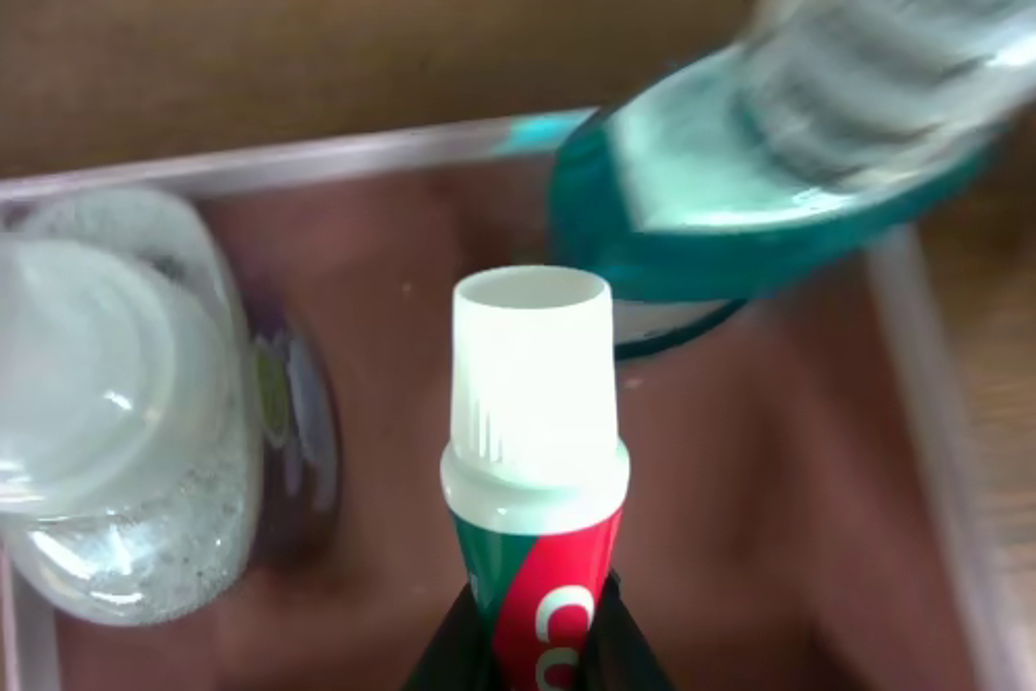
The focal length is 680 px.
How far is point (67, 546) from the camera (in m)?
0.110
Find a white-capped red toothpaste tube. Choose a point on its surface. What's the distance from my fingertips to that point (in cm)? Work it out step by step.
Where the fingertips would meet: at (539, 613), depth ≈ 9.5 cm
White-capped red toothpaste tube: at (536, 467), depth ≈ 6.7 cm
Forward = object depth − fingertip depth = 6.7 − 9.5 = -2.8 cm
Right of the fingertips ≈ 0.0 cm
Down from the fingertips ≈ -2.4 cm
Total distance = √(forward² + right² + down²) = √((-2.8)² + 0.0² + (-2.4)²) = 3.7 cm
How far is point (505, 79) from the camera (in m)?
0.250
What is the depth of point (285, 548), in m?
0.213
